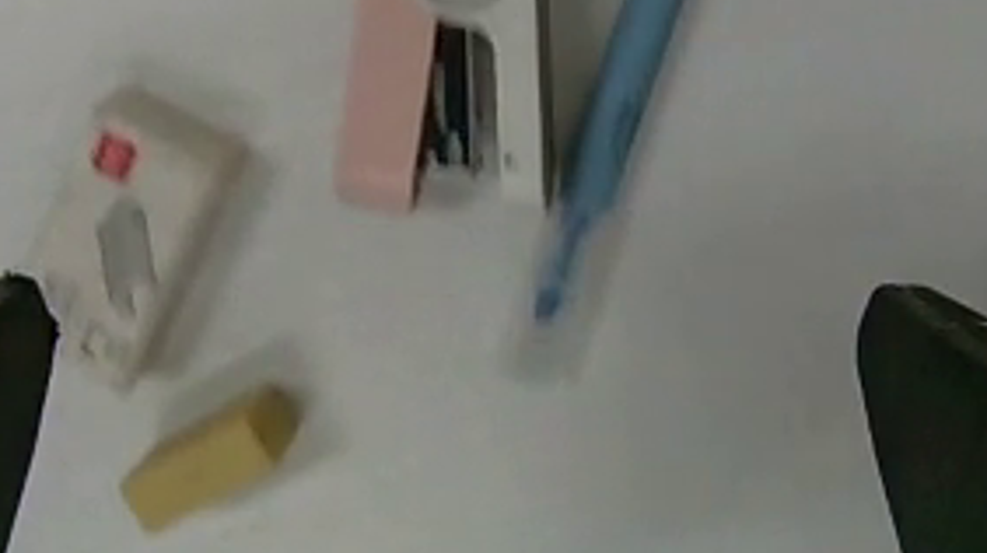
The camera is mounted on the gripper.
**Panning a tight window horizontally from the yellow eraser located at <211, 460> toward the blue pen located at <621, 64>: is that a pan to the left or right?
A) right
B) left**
A) right

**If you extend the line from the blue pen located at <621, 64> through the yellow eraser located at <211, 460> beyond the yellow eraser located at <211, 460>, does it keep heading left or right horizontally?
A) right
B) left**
B) left

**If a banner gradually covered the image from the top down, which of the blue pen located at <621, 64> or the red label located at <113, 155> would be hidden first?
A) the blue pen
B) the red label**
A) the blue pen

